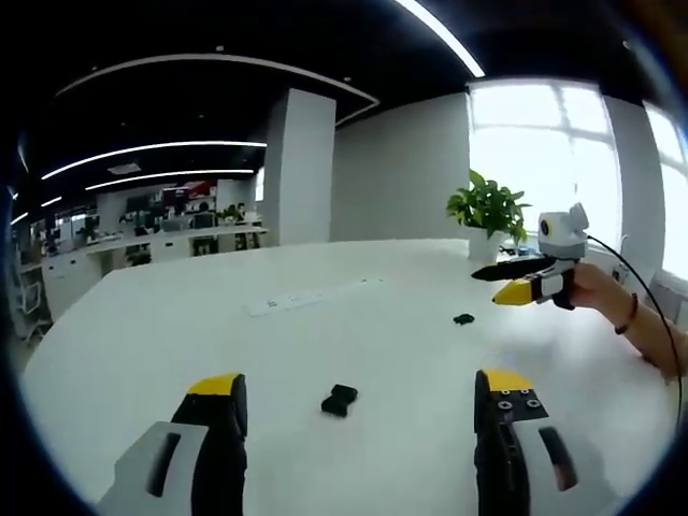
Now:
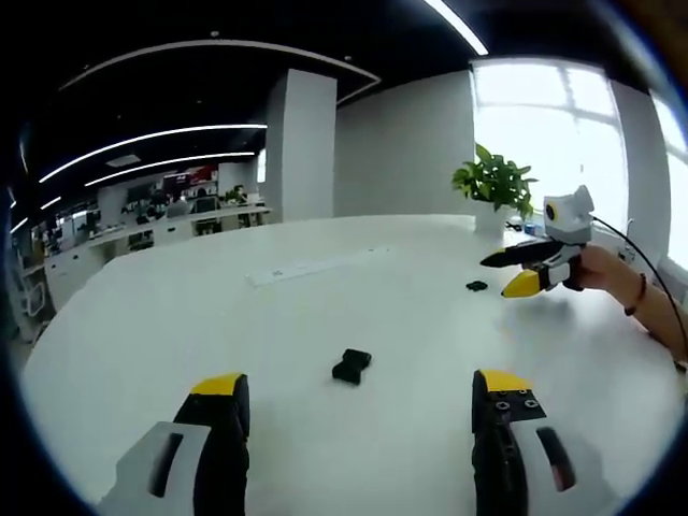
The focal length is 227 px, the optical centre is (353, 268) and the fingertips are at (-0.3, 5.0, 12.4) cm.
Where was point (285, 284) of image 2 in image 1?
[279, 315]
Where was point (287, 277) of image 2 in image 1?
[282, 309]
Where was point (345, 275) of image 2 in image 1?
[338, 308]
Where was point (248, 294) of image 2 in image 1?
[244, 321]
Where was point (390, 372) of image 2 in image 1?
[377, 405]
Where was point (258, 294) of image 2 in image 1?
[253, 322]
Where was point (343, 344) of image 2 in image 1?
[332, 379]
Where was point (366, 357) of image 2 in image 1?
[352, 392]
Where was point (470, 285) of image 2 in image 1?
[457, 318]
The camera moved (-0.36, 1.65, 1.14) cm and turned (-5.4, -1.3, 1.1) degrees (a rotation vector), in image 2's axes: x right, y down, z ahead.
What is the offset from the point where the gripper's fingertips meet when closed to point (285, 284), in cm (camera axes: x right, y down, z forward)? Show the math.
In image 1: (279, 315)
Lens distortion: too large to triangulate
Depth by eye ≈ 28.5 cm
Right of the camera ≈ -8.8 cm
Down from the camera ≈ 2.0 cm
Offset = (right, down, depth) - fingertips = (-8.8, 2.0, 28.5) - (-0.3, 5.0, 12.4) = (-8.5, -3.0, 16.1) cm
Between the fingers? no
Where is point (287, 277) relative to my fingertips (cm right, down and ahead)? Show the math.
In image 1: (282, 309)
Lens distortion: too large to triangulate
Depth by eye ≈ 30.6 cm
Right of the camera ≈ -9.2 cm
Down from the camera ≈ 1.3 cm
Offset = (right, down, depth) - fingertips = (-9.2, 1.3, 30.6) - (-0.3, 5.0, 12.4) = (-8.9, -3.7, 18.2) cm
Between the fingers? no
